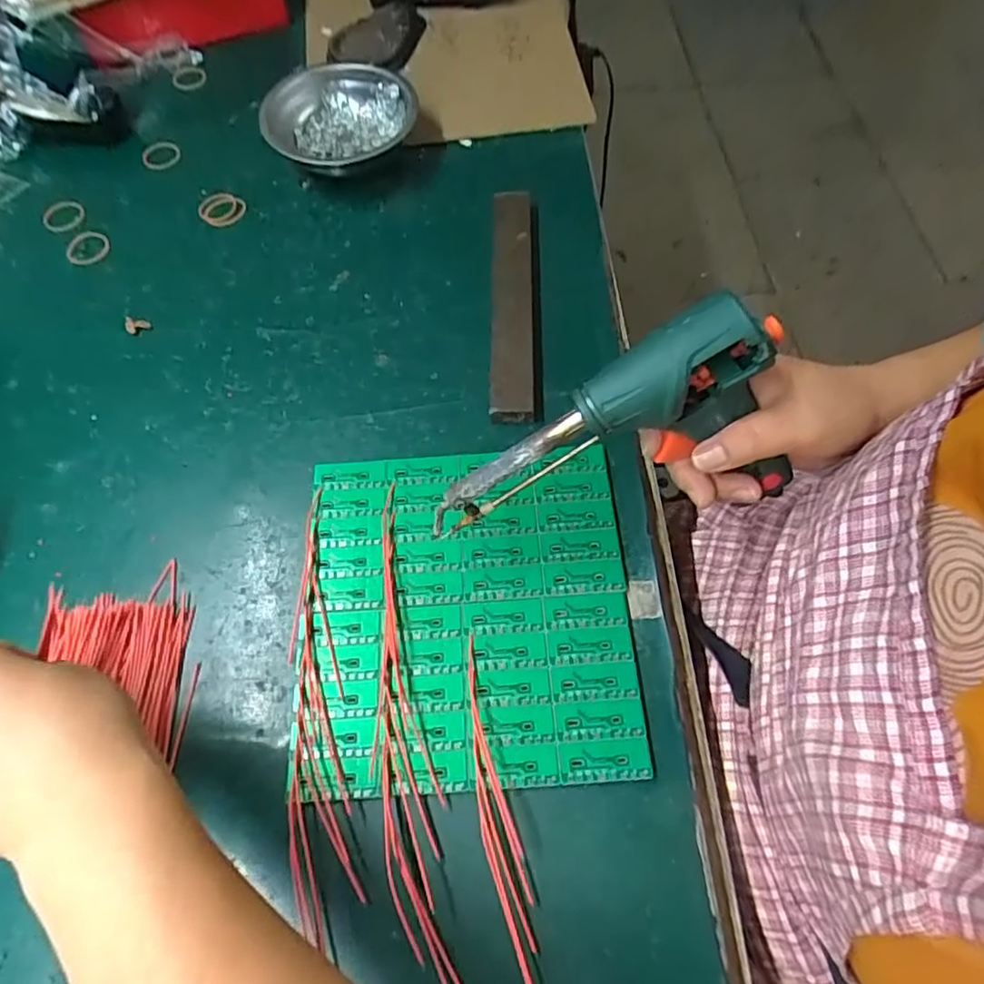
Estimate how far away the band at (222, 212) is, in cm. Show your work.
Opposite edges: (197, 210), (246, 210)
Physical span ~ 4.1 cm
Span in pixels = 246 - 197 = 49 px
Focal length ~ 620 px
Depth = focal length * physical span / span in pixels = 620 * 4.1 / 49 = 51.9 cm
